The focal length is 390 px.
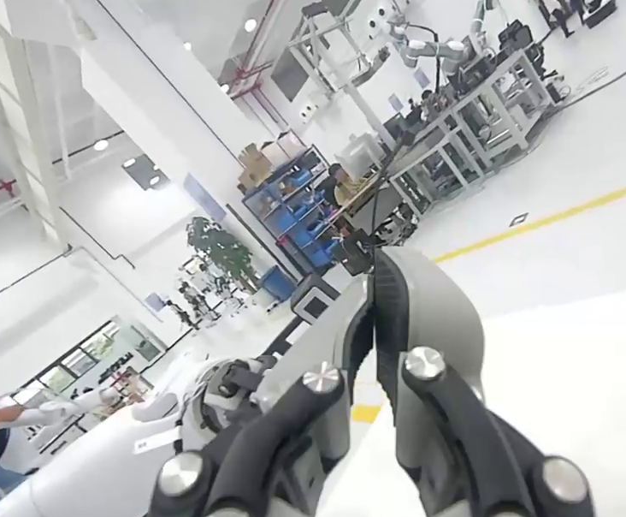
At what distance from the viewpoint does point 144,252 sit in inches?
261.61

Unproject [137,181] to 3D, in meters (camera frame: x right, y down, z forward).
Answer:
(-2.700, -1.198, 6.638)

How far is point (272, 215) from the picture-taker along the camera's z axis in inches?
192.55

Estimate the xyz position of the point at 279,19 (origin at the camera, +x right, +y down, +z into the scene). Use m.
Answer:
(-0.465, -3.847, 6.455)

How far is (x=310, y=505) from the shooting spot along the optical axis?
0.263ft

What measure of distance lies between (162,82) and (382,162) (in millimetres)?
2747

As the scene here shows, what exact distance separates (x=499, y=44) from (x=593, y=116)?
1.391 meters

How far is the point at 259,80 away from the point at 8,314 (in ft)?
16.925

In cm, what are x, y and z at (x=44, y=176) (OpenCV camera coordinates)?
(-376.8, -115.7, 626.9)

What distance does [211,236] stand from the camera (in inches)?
220.05

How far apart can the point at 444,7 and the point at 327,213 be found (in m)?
3.549

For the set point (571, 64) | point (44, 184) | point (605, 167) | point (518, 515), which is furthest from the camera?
point (44, 184)

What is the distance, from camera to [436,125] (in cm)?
381.0

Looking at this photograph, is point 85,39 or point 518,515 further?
point 85,39

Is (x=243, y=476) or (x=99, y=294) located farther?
(x=99, y=294)

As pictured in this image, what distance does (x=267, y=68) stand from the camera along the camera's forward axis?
22.133 ft

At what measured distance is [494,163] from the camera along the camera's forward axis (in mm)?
3802

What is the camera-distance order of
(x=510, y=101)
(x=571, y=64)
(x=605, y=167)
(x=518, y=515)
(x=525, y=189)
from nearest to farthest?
(x=518, y=515) → (x=605, y=167) → (x=525, y=189) → (x=510, y=101) → (x=571, y=64)

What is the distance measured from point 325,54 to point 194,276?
3.759 meters

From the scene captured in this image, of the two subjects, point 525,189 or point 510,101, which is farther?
point 510,101

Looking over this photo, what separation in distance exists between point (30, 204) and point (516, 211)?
733.9 cm

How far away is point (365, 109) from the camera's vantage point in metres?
4.258

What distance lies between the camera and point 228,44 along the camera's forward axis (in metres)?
6.512
